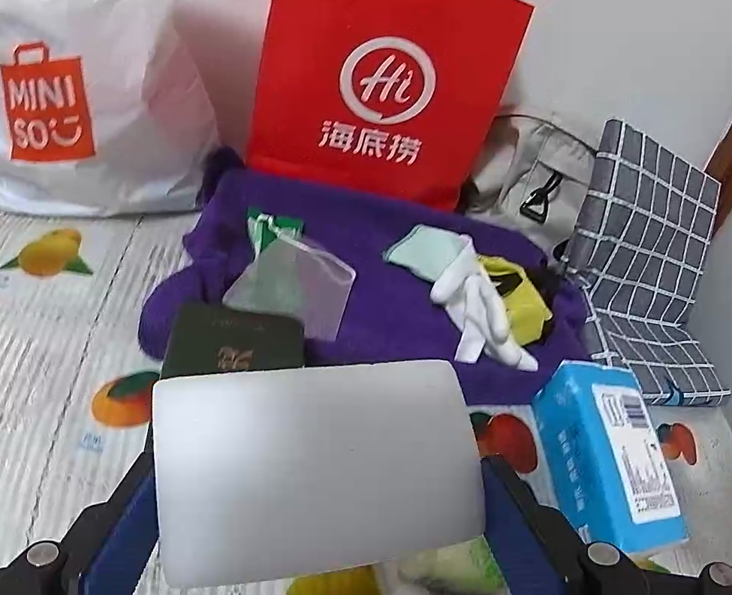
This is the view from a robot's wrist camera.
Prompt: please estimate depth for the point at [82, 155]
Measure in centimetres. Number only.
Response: 30.2

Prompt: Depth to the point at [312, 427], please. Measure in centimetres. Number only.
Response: 10.5

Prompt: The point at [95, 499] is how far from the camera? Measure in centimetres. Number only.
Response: 21.2

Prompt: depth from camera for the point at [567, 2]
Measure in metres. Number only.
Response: 0.435

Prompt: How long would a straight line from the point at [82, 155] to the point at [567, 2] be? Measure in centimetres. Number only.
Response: 54.5

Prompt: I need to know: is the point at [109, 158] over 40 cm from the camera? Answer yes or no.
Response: No

